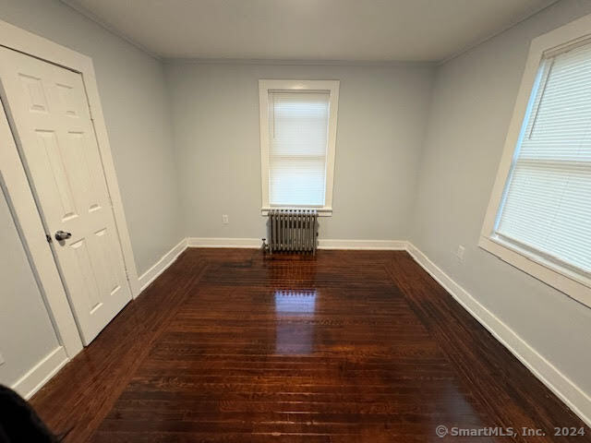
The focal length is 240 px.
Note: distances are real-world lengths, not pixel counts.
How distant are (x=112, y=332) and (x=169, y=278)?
2.92 ft

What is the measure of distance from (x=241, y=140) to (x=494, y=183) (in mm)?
2915

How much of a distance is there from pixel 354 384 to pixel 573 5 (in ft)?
9.61

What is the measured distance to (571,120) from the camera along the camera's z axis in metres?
1.61

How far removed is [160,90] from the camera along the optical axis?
2.96 metres

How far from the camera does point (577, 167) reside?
157 cm

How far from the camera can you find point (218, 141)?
130 inches

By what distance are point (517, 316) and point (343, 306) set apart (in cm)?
140

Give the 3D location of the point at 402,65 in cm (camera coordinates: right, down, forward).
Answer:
(136, -199, 302)

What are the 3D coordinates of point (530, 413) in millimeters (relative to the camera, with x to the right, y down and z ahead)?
(1463, 1199, 1479)

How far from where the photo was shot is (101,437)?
4.39 ft

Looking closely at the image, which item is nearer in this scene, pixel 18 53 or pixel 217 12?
pixel 18 53

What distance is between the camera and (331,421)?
4.69 feet

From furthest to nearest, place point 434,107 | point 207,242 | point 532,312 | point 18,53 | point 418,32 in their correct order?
point 207,242 → point 434,107 → point 418,32 → point 532,312 → point 18,53

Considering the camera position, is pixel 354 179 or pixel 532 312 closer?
pixel 532 312

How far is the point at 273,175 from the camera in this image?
11.5 feet

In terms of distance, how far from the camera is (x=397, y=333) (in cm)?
211

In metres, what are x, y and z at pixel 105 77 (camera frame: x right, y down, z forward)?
(-1.70, -1.29, 2.13)

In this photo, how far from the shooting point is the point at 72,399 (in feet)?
5.00

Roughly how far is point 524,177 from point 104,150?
3553mm

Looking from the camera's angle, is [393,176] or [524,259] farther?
[393,176]

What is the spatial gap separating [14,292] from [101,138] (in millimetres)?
1305

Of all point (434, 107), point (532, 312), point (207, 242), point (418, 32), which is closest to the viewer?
point (532, 312)
